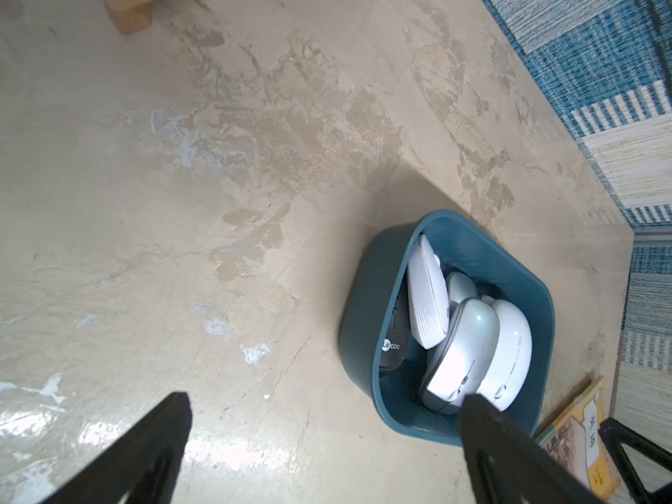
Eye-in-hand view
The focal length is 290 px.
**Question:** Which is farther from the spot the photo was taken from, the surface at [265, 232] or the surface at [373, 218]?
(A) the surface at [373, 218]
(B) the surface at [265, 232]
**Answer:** A

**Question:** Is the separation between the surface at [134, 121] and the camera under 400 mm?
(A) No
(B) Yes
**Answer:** B

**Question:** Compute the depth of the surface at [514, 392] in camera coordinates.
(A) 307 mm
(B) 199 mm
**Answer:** A

